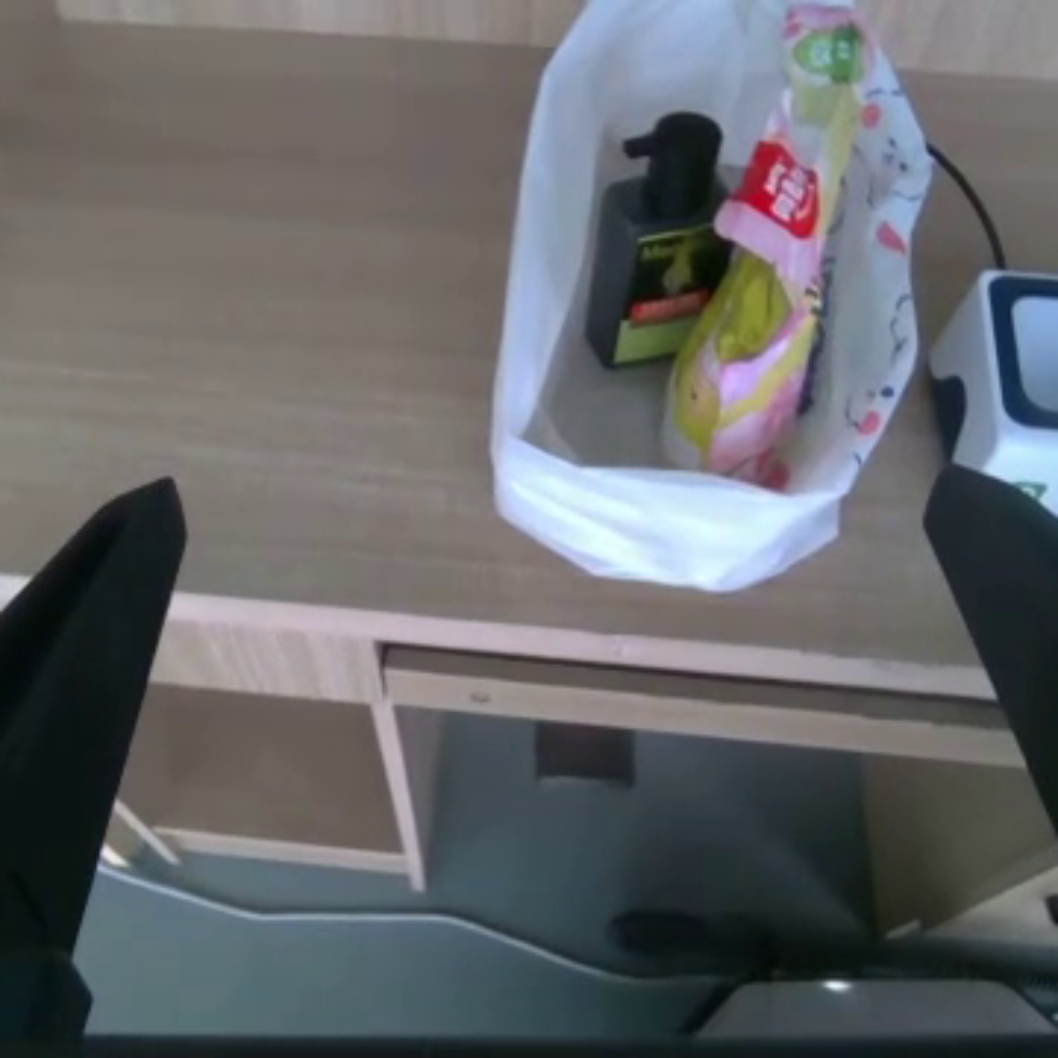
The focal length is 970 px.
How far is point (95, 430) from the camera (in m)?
0.49
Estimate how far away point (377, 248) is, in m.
0.56
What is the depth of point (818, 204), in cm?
33.6
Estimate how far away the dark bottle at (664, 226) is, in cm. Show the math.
True size ≈ 12.3 cm
Endpoints: (648, 359), (679, 114)
Apparent size = √((679 − 648)² + (359 − 114)²) = 247 px
Depth = focal length × true size ÷ apparent size = 970 × 12.3 ÷ 247 = 48.3 cm
